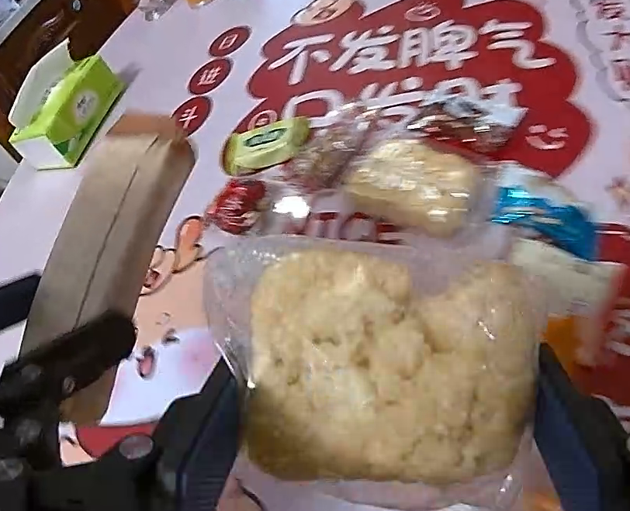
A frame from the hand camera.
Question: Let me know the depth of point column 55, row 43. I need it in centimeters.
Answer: about 130.4 centimeters

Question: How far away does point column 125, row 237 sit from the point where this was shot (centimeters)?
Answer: about 15.5 centimeters

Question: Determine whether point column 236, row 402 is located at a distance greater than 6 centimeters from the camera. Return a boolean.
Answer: true

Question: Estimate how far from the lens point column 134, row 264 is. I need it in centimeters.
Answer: about 15.6 centimeters

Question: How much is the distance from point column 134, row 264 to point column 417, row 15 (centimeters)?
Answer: about 42.5 centimeters

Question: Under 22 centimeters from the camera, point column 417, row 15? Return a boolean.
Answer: false

